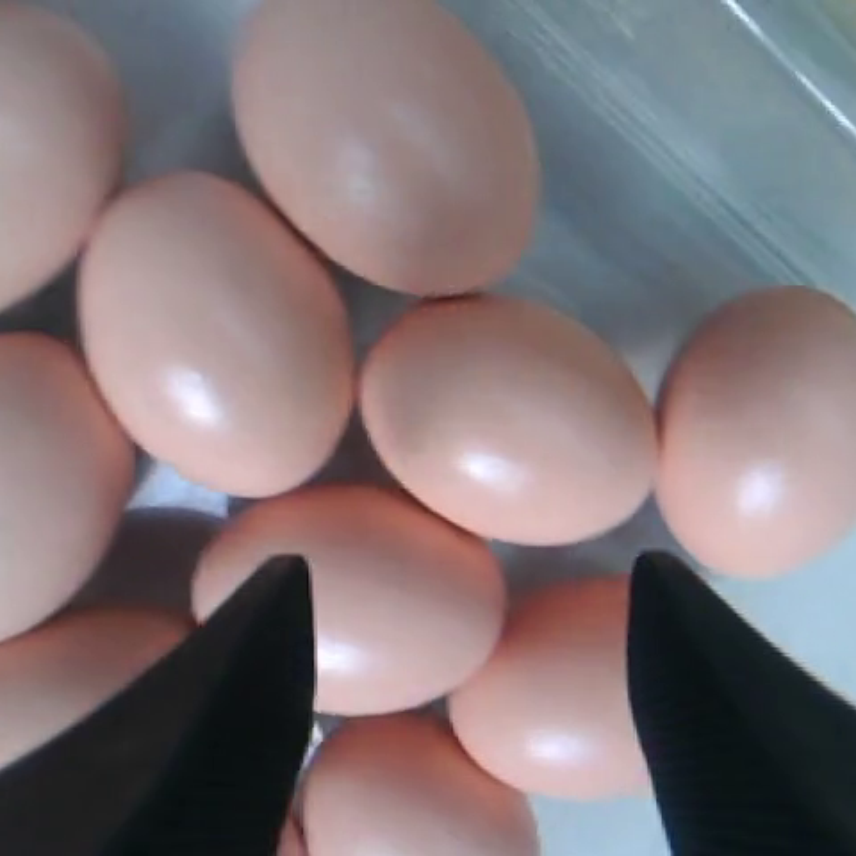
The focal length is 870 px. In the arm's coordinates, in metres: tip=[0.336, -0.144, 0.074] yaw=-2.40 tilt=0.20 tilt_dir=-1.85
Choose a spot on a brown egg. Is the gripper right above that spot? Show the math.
Brown egg: pixel (386, 132)
Going straight down, the gripper lands at: (437, 522)
Error right in the picture ~ -0.008 m
Error up in the picture ~ 0.064 m
Picture right, in the arm's axes = (cos(yaw), sin(yaw)) = (cos(-2.40), sin(-2.40)) = (-0.737, -0.675)
Picture up, in the arm's axes = (-sin(yaw), cos(yaw)) = (0.675, -0.737)
Move = error right * picture right + error up * picture up = -0.008 * (-0.737, -0.675) + 0.064 * (0.675, -0.737) = (0.049, -0.042) m
Goal = tip + move = (0.336, -0.144) + (0.049, -0.042) = (0.385, -0.186) m
Length of the move = sqrt(0.049**2 + (-0.042)**2) = 0.065 m
Lined up (within 0.02 m)? 0.065 >= 0.02, so no
